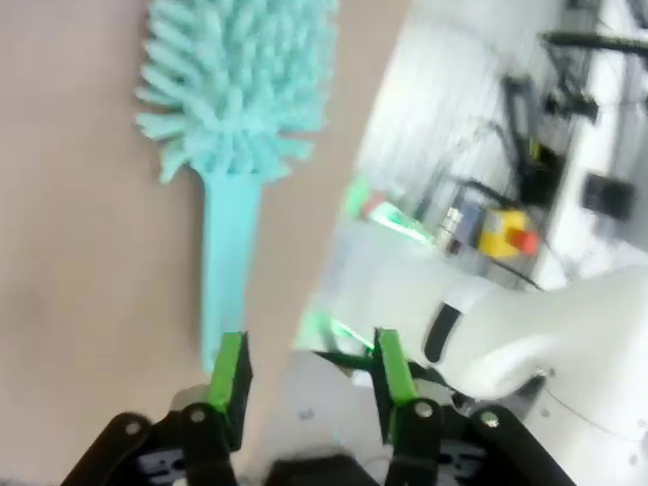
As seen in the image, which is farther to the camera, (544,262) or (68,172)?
(544,262)

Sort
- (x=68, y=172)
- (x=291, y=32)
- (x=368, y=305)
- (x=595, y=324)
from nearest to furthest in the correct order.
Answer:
(x=68, y=172) → (x=291, y=32) → (x=595, y=324) → (x=368, y=305)

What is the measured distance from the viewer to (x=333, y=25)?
26.6 centimetres

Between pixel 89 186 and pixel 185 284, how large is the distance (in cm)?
9.3

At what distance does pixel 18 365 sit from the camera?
214 millimetres

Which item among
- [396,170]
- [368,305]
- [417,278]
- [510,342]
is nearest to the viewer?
[510,342]

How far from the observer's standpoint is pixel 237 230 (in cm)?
26.1

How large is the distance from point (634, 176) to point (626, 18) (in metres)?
0.390

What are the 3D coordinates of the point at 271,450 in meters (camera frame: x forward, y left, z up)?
(1.679, 0.228, -0.919)

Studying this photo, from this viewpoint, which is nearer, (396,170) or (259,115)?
(259,115)

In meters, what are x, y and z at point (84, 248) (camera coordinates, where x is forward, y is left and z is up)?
(0.222, 0.143, -0.003)

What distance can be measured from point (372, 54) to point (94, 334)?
0.282 meters

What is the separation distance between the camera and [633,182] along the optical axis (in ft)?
2.719

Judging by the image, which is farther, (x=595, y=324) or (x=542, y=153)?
(x=542, y=153)

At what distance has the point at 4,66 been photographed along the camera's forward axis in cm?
16.0

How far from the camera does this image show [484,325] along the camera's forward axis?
34.2cm

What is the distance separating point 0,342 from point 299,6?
11.10 inches

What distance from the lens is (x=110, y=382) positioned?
257 millimetres

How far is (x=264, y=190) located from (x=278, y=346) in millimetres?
131

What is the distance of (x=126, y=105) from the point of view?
8.28 inches

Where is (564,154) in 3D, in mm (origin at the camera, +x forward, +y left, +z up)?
(688, -456, 168)

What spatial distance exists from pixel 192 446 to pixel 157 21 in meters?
0.212

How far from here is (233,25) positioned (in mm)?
210
